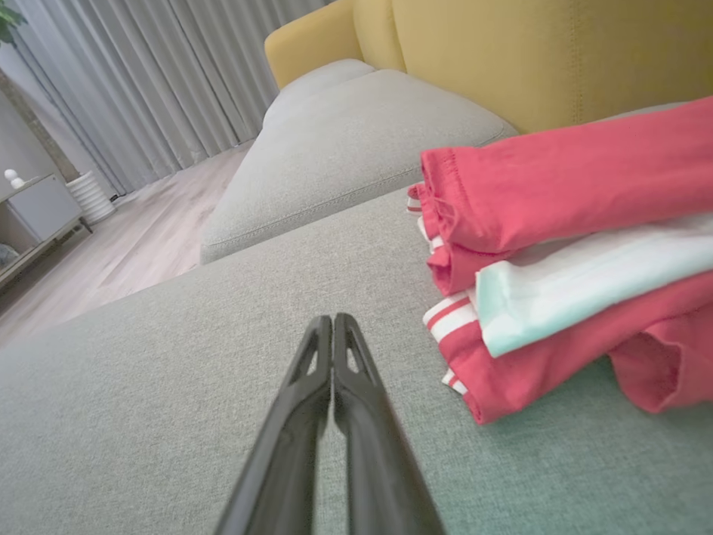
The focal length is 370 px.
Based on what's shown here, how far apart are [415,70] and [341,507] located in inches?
53.14

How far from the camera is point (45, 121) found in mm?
3042

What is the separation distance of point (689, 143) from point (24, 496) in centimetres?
39.6

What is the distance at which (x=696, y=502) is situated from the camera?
4.55 inches

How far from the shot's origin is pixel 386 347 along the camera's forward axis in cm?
20.3

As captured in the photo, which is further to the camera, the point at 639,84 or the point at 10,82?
the point at 10,82

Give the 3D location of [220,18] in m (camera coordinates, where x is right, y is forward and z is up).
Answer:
(-1.105, 3.062, 2.025)

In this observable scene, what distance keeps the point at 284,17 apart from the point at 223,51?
571mm

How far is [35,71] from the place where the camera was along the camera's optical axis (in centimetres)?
304.8

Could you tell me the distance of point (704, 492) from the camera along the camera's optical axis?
11.7 cm

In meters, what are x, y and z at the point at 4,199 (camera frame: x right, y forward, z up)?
(-2.101, 2.055, 0.418)

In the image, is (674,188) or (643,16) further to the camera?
(643,16)

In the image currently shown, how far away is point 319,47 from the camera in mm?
2490

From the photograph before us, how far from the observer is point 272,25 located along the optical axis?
312.9 centimetres

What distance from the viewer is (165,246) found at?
69.86 inches

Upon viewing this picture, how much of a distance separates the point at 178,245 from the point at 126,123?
237.7 centimetres

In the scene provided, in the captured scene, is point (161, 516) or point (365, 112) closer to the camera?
point (161, 516)

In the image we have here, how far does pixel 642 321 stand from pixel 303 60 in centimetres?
281.6

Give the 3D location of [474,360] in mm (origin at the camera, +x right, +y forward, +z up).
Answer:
(50, 158, -39)

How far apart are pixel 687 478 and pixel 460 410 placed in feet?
0.253

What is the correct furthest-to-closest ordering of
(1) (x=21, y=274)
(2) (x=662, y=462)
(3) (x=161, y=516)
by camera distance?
(1) (x=21, y=274) > (3) (x=161, y=516) > (2) (x=662, y=462)

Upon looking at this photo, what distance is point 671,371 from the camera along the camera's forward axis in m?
0.135

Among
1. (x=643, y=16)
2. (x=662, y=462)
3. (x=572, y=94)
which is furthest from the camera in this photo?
(x=572, y=94)
